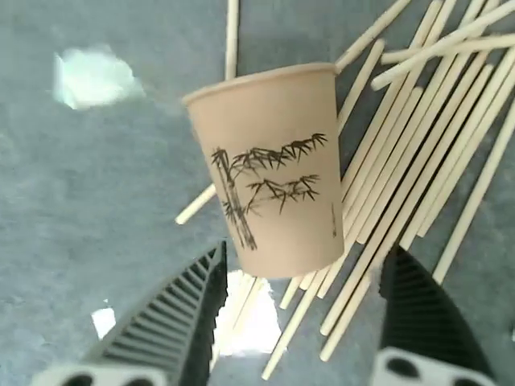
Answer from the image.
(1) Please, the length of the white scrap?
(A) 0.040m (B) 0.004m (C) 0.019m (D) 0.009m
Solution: (A)
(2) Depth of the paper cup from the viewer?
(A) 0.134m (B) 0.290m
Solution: (A)
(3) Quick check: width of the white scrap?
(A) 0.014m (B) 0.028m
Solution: (B)
